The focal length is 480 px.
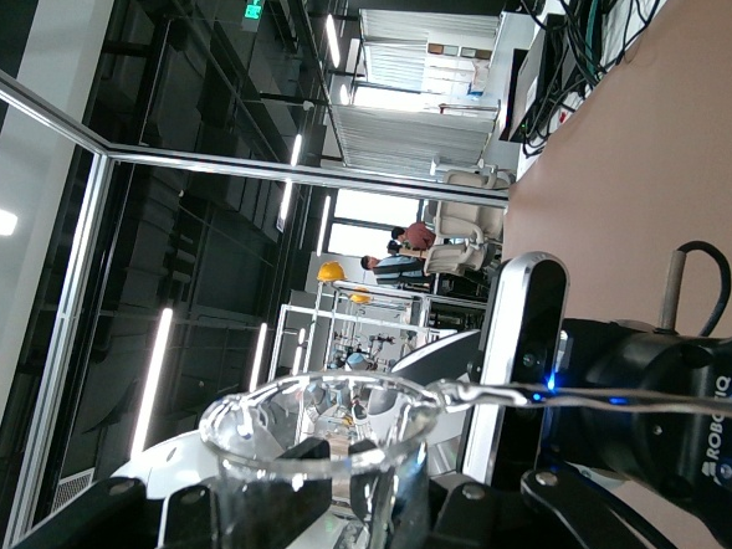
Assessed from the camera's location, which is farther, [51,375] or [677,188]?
[51,375]

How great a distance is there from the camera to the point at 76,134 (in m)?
1.24

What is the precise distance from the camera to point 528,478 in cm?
10.4

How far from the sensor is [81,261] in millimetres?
1315

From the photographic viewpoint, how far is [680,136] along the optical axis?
0.47 metres

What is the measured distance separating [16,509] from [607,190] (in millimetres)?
1534

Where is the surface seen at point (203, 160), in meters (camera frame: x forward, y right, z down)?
(1.335, -0.451, -0.316)

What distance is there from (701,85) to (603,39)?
1.232 ft

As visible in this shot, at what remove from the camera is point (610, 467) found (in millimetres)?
169

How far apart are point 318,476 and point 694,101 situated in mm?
528

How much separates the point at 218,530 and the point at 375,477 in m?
0.03

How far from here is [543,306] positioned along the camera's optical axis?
0.17 metres

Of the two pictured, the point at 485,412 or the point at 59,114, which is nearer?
the point at 485,412

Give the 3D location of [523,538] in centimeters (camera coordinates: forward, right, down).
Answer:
(9.6, 3.2, 5.3)

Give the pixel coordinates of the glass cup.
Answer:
(312, 461)

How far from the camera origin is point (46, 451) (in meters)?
1.29

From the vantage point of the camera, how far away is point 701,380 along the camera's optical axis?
148 millimetres

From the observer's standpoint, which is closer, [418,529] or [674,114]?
[418,529]
